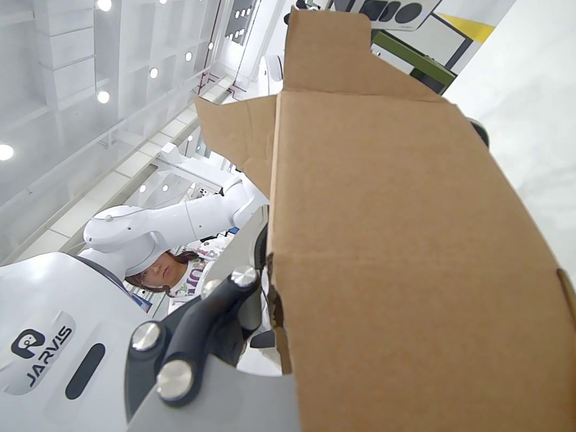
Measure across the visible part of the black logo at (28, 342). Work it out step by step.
Real size: about 3.2 cm
Opposite edges: (18, 356), (37, 331)
Apparent size = sqrt((37 - 18)^2 + (356 - 331)^2) = 31 px
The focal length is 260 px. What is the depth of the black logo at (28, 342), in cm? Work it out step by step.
Depth = focal length * real size / apparent size = 260 * 3.2 / 31 = 26.8 cm
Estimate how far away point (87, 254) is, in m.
0.446
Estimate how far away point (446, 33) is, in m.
1.197
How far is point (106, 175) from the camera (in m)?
5.221
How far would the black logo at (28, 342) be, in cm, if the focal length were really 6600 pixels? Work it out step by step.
Depth = focal length * real size / apparent size = 6600 * 3.2 / 31 = 681.3 cm
